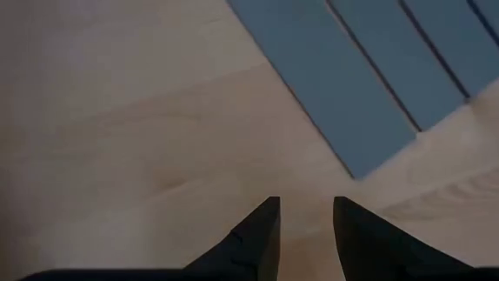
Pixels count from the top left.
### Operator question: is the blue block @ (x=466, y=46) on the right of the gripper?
yes

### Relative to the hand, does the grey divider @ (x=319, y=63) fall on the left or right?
The answer is right.

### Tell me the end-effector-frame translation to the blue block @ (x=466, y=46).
Using the gripper's own axes, the move from the fingertips to the blue block @ (x=466, y=46) is 9.4 centimeters to the right, 6.1 centimeters up and 7.1 centimeters forward.

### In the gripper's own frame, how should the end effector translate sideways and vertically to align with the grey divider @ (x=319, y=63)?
You'd move 1.0 centimeters to the right and 5.2 centimeters up.

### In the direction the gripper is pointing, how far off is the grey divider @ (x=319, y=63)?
About 5.7 centimeters along the axis.

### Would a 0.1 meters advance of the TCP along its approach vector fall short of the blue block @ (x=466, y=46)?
no

